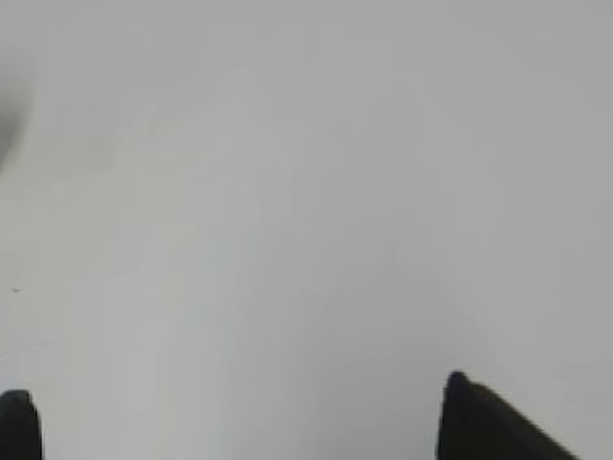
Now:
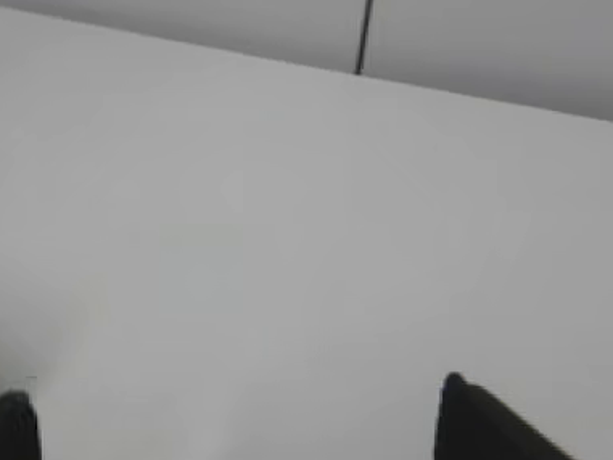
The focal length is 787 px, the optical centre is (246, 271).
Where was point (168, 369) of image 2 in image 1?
[99, 79]
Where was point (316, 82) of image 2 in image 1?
out of view
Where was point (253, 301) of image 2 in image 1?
[139, 27]
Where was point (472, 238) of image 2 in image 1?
out of view
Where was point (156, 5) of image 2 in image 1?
out of view
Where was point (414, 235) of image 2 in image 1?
out of view
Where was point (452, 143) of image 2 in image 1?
out of view
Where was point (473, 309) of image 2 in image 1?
out of view
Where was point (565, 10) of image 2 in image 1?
out of view
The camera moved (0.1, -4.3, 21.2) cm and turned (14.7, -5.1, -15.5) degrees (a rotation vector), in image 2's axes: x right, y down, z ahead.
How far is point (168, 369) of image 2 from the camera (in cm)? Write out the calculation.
In image 1: (99, 79)
Lens distortion: small
With the camera's turn undone = (99, 79) rotated by (-14.7, 5.1, 15.5) degrees = (201, 262)
Disparity in y = 262 − 369 = -107 px
Pixels from centre = 262 − 271 = -9 px
Depth = (focal length × move down − pixels from centre × move ahead) / disparity = (787 × (-4.3) − (-9) × 21.2) / (-107) = (-3384.1 − (-190.8)) / (-107) = -3193.3 / (-107) = 29.8 cm
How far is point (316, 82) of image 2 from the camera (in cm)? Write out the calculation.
In image 1: out of view, so can't triangulate
Depth ≈ 49.2 cm
